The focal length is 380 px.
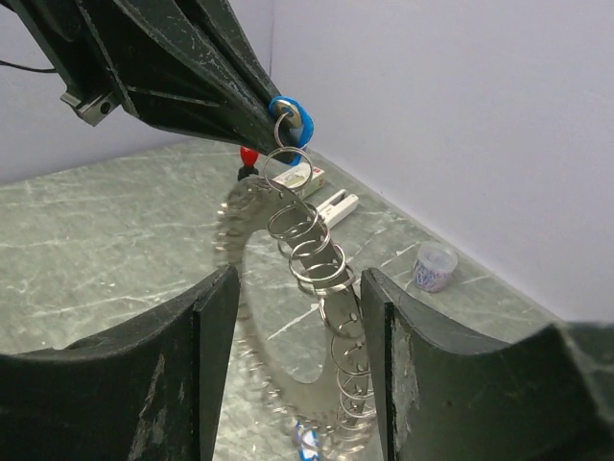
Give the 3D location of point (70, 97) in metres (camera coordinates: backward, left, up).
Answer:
(-0.170, 0.111, 0.059)

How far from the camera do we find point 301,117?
0.161 meters

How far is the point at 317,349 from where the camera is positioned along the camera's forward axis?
19.29 inches

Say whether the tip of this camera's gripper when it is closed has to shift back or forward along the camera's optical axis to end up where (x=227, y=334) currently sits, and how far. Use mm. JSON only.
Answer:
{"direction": "back", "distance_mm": 18}

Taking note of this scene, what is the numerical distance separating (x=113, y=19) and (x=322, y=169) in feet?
2.259

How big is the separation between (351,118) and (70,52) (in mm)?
667

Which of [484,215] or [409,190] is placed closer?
[484,215]

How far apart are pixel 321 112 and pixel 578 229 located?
535 millimetres

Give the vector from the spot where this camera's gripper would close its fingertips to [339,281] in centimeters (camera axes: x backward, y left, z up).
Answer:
(-1.9, -1.4, -0.7)

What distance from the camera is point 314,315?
0.520 meters

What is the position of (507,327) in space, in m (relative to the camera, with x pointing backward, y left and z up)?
(-0.553, -0.285, -0.148)

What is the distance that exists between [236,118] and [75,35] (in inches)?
2.66

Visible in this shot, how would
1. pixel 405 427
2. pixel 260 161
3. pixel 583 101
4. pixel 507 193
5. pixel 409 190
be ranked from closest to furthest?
pixel 405 427 → pixel 583 101 → pixel 507 193 → pixel 409 190 → pixel 260 161

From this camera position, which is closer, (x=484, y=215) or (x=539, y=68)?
(x=539, y=68)

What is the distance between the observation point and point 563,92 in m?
0.492

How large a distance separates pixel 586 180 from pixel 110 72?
57.7 cm

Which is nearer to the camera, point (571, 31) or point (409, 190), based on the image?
point (571, 31)

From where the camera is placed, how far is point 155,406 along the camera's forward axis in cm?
7.2

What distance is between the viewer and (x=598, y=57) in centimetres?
45.3

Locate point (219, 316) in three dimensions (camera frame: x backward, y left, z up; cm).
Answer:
(-12.0, 3.0, -2.8)

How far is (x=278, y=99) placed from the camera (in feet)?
0.525

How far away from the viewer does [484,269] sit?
2.124 feet

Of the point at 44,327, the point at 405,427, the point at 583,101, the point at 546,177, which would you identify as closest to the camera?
the point at 405,427

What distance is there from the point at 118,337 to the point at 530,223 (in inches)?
25.02

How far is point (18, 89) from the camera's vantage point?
0.591 m

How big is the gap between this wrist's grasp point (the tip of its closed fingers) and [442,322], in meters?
0.070

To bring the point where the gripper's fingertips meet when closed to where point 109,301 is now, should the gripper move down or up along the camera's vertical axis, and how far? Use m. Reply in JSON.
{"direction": "down", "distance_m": 0.079}
